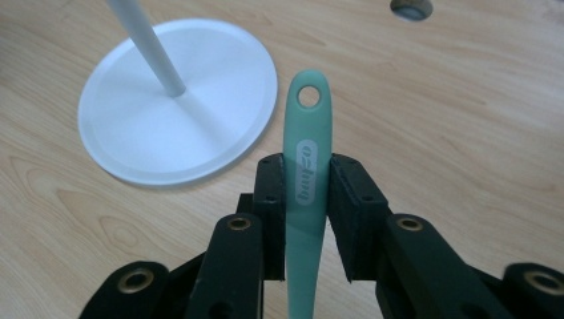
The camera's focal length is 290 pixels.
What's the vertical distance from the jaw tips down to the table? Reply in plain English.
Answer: The tool tip's height over the table is 0.142 m.
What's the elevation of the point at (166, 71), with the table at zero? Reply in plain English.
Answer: The point at (166, 71) is 0.044 m above the table.
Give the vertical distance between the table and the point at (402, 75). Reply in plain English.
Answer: Measured up from the table, the point at (402, 75) is at 0.000 m.
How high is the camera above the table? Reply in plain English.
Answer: The camera is 0.247 m above the table.
